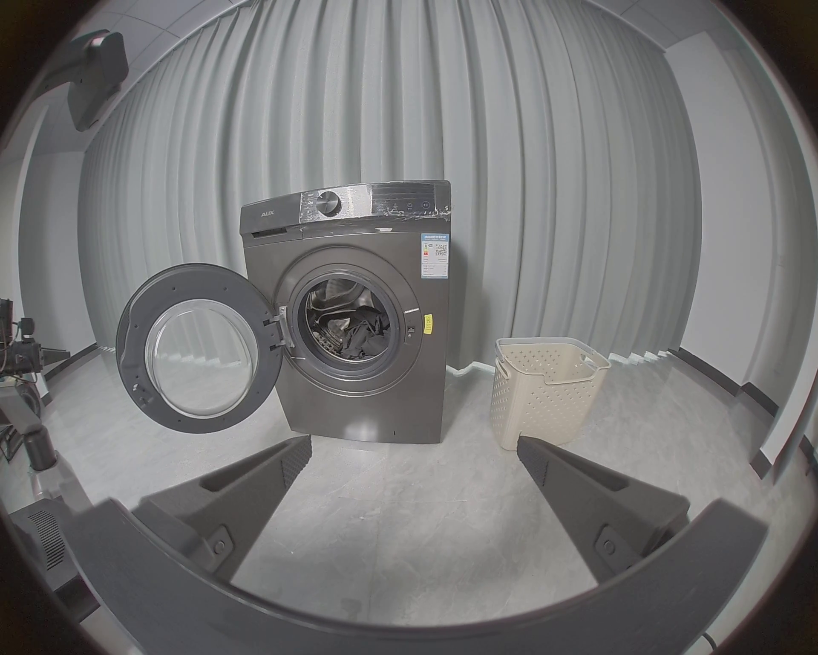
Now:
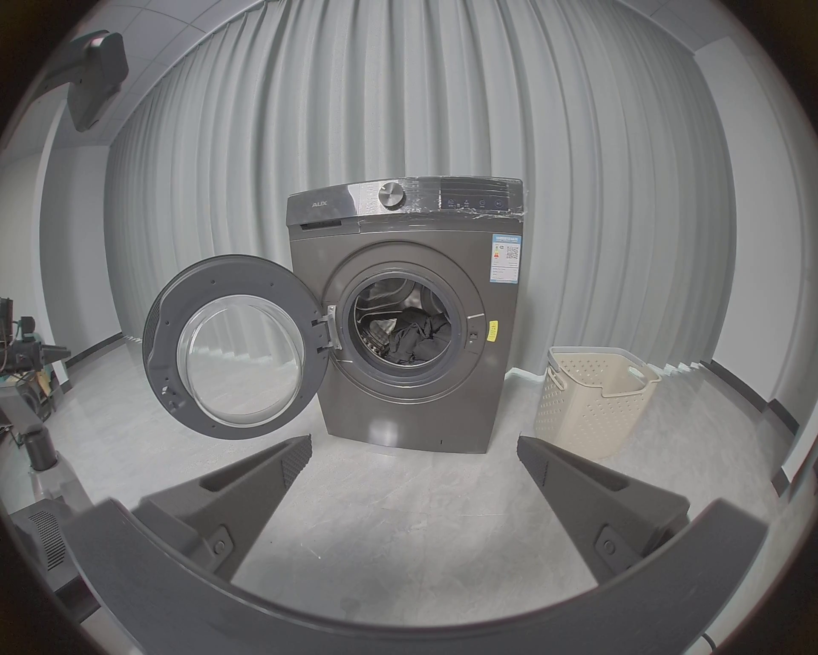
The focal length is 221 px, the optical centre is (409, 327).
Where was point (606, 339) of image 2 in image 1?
[565, 330]
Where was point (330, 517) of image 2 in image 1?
[291, 506]
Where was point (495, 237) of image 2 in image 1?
[423, 236]
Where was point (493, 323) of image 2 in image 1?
[428, 316]
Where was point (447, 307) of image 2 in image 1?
[385, 303]
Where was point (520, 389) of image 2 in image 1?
[479, 381]
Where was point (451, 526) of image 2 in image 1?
[403, 512]
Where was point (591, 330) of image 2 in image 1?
[548, 322]
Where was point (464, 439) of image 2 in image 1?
[416, 429]
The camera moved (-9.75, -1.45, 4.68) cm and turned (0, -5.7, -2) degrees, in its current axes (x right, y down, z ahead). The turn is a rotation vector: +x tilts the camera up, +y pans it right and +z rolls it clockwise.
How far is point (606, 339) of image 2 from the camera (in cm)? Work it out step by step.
Same point in image 1: (565, 330)
Lens distortion: too large to triangulate
Depth by eye: about 101.2 cm
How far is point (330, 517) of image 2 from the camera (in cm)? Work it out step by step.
Same point in image 1: (291, 506)
Lens distortion: too large to triangulate
Depth by eye: about 49.0 cm
